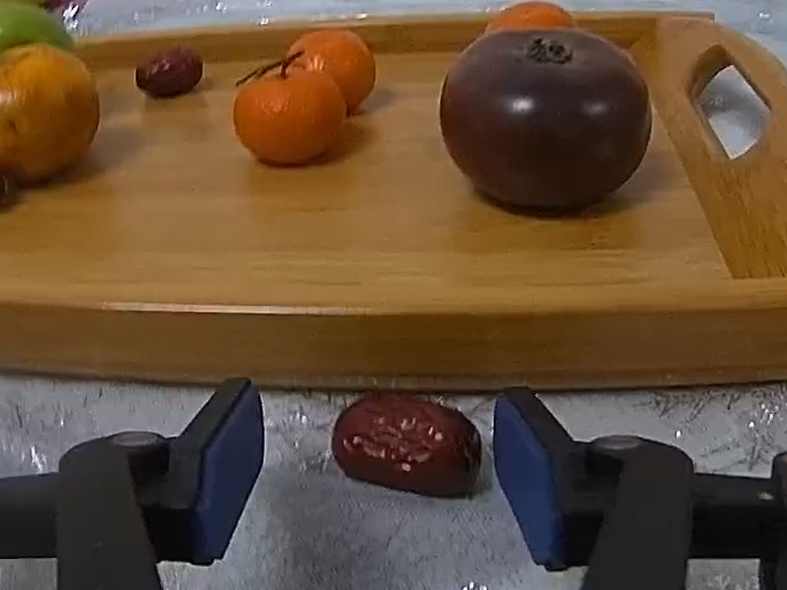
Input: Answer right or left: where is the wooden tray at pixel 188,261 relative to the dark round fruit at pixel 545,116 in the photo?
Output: left
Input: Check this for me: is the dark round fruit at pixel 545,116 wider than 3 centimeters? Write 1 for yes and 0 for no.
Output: 1
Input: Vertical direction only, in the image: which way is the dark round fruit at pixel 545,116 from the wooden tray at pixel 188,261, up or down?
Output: up
